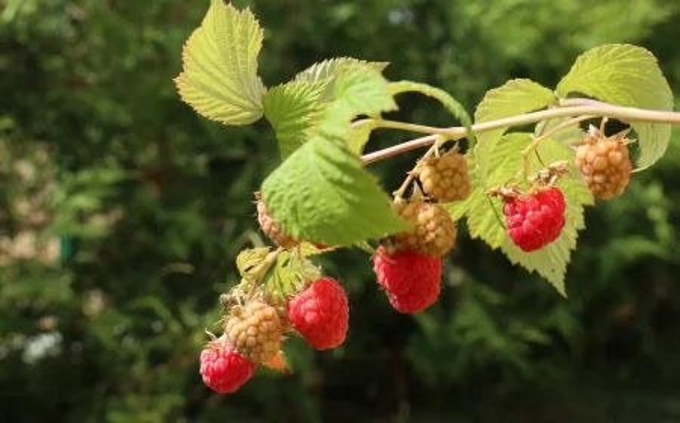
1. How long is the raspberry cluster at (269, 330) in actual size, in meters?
The maximum extent of the raspberry cluster at (269, 330) is roughly 0.048 m.
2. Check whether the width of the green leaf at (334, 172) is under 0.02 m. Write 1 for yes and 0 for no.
0
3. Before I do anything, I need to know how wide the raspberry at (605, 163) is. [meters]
The width across the raspberry at (605, 163) works out to 0.016 m.
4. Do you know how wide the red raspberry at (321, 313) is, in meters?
The span of the red raspberry at (321, 313) from edge to edge is 0.017 m.
